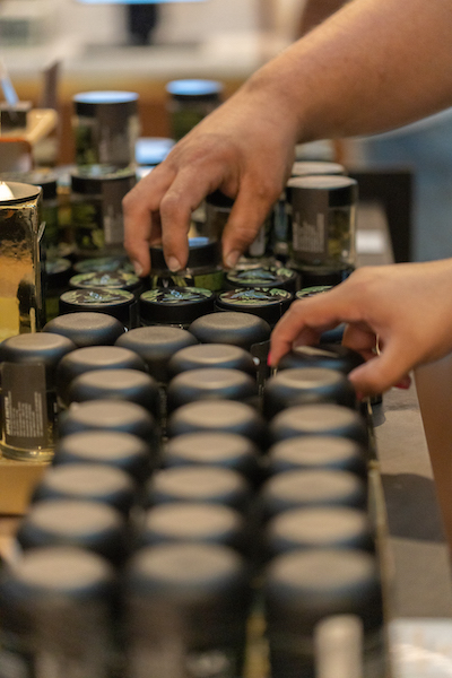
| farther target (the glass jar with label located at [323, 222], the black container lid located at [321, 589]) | The glass jar with label. |
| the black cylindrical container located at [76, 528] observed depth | 0.695m. |
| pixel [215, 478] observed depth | 0.731m. |
